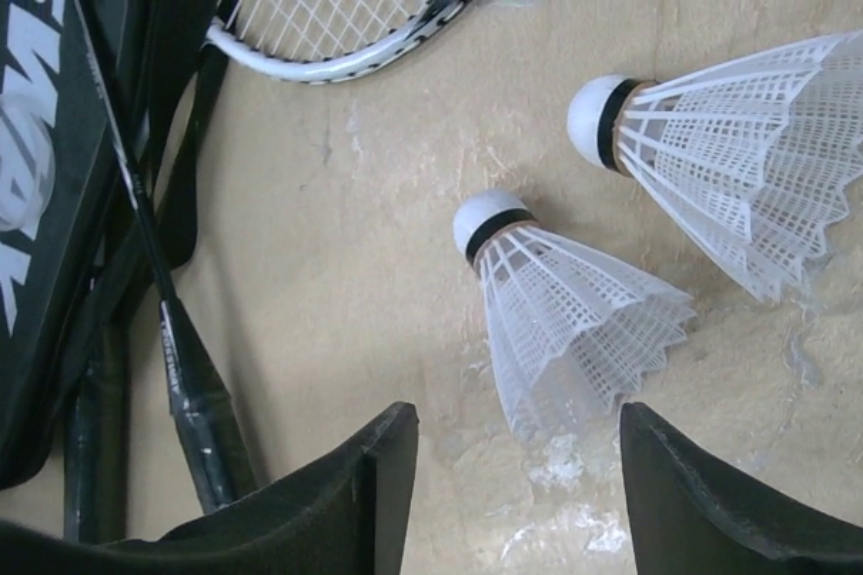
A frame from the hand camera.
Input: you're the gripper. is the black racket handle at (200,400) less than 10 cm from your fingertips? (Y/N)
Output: N
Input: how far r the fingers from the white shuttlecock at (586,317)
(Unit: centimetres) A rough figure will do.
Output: 3 cm
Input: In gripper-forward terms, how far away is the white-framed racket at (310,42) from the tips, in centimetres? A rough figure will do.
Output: 16 cm
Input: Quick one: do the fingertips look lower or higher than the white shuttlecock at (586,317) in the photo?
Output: lower
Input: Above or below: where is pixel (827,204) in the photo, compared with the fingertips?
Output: above
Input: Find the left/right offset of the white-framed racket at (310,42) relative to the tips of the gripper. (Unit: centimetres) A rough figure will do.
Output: 8 cm to the left
